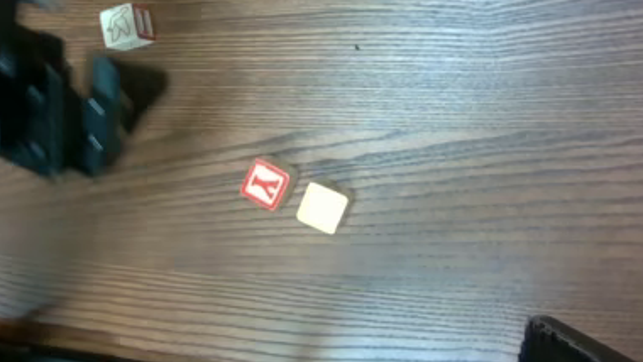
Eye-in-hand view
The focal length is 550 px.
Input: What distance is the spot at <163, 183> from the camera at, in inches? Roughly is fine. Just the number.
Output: 18
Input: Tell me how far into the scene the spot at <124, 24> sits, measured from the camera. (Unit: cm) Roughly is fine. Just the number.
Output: 41
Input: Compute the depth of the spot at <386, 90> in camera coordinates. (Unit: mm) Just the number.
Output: 410
